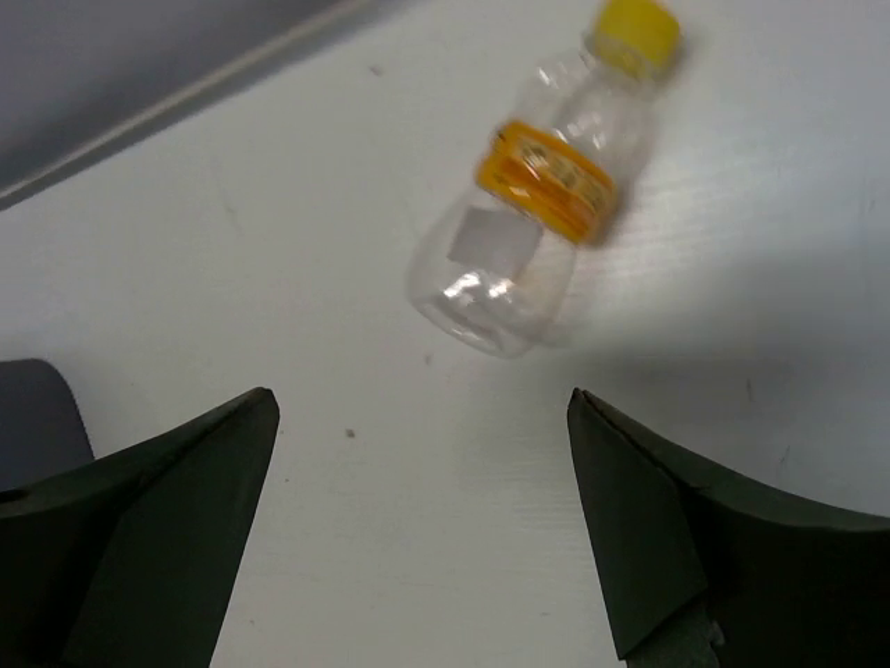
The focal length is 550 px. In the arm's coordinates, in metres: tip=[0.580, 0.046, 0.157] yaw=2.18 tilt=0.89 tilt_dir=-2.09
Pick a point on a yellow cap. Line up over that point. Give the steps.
Yellow cap: at (634, 35)
Where the gripper would land: (559, 350)
Offset right in the image: about 0.036 m
Offset up in the image: about 0.126 m
Image right, in the arm's axes = (cos(yaw), sin(yaw)) = (cos(2.18), sin(2.18)) = (-0.572, 0.820)
Image up, in the arm's axes = (-sin(yaw), cos(yaw)) = (-0.820, -0.572)
Move = offset right * image right + offset up * image up = 0.036 * (-0.572, 0.820) + 0.126 * (-0.820, -0.572) = (-0.124, -0.043) m
Target = tip + move = (0.580, 0.046) + (-0.124, -0.043) = (0.456, 0.003) m
Length of the move = sqrt((-0.124)^2 + (-0.043)^2) = 0.131 m
Lined up to begin with (within 0.02 m)? 0.131 >= 0.02, so no
